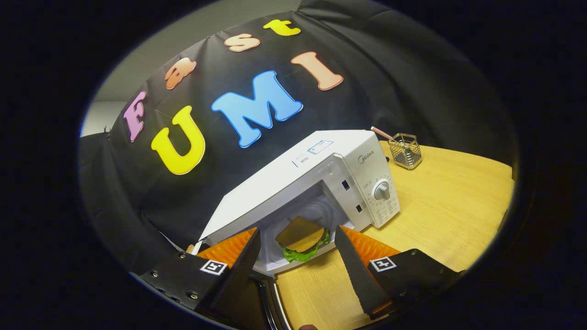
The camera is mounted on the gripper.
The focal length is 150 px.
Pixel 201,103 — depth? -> The depth is 21.3 inches.
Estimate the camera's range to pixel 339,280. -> Looks like 8.9 inches.
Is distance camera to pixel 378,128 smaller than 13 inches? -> nope
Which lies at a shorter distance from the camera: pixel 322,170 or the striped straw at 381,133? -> Pixel 322,170 sits closer.
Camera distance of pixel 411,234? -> About 9.0 inches.
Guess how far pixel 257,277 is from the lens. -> Close to 10.1 inches.
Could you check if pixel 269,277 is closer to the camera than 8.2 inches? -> nope
